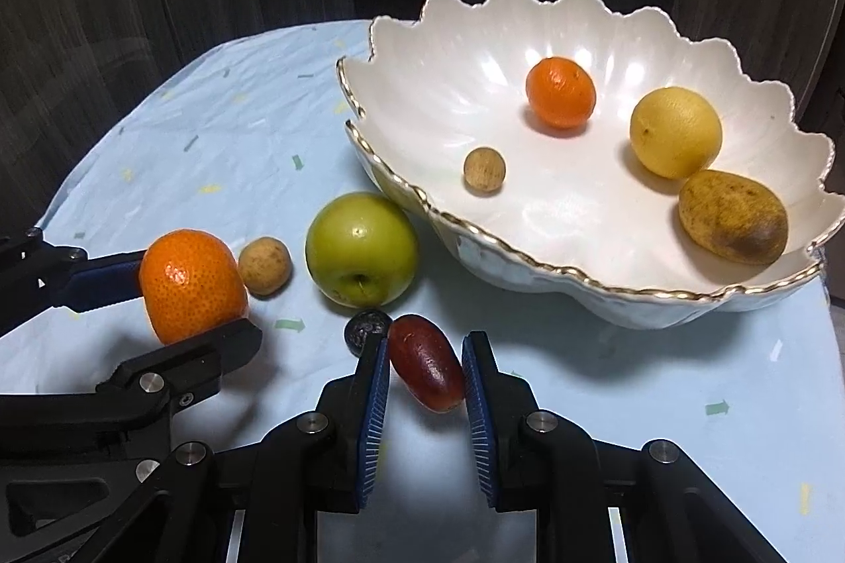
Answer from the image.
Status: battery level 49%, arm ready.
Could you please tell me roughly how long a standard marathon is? About 42 kilometres
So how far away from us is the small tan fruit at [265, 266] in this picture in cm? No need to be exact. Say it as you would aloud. seventeen centimetres
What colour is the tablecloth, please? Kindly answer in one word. Blue
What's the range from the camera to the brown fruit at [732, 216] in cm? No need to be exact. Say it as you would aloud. fourteen centimetres
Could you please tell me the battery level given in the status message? The battery level is 49%.
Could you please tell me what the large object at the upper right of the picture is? A scalloped bowl
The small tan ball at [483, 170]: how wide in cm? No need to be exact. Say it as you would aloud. two centimetres
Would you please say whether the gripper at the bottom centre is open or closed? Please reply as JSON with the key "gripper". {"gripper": "open"}
